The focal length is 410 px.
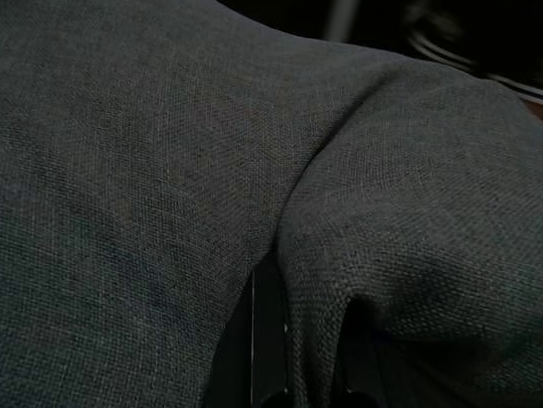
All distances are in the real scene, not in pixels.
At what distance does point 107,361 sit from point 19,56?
8.2 cm

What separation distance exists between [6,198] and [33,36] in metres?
0.055

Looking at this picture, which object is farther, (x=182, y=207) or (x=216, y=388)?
(x=182, y=207)

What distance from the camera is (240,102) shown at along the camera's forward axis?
12.1 cm

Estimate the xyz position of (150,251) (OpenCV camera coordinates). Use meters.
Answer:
(-0.026, 0.010, 0.087)

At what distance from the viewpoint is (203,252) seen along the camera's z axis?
92mm

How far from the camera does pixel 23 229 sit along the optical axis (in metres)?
0.078

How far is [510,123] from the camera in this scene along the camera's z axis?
112 mm

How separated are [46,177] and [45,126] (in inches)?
0.61

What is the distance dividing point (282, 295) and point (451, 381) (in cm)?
3.9

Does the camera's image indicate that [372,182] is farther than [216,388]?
Yes

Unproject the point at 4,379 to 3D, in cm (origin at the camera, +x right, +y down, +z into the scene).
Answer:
(-4.4, 2.9, 6.6)

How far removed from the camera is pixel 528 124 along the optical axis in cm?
11.4

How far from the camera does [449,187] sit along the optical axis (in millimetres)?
85

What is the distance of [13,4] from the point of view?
0.369 feet

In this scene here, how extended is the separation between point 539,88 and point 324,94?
90.5 centimetres

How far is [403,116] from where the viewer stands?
115mm

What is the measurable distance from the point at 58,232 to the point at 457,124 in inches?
3.91

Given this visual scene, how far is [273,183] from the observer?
10.9cm

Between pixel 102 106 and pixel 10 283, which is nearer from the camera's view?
pixel 10 283

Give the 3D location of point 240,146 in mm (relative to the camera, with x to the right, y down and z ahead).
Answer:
(-8, -16, 112)
